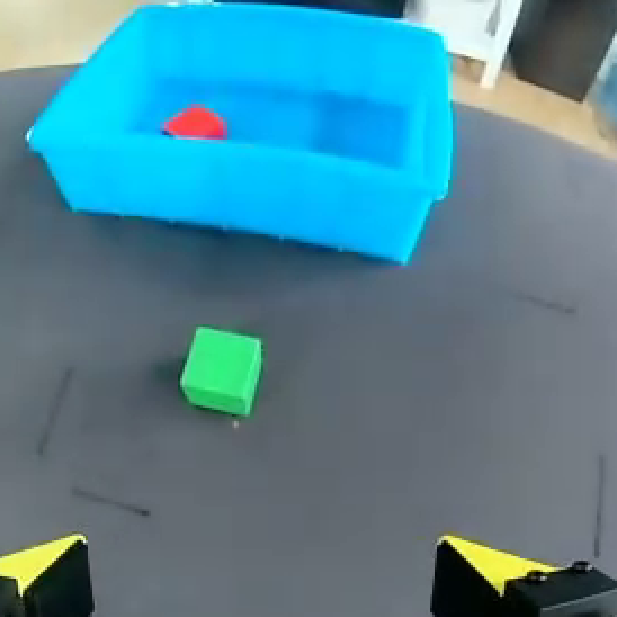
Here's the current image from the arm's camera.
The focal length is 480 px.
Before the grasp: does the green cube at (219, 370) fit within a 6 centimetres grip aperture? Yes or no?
yes
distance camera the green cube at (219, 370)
I'd say 0.213 metres.
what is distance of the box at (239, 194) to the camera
0.237 metres from the camera.
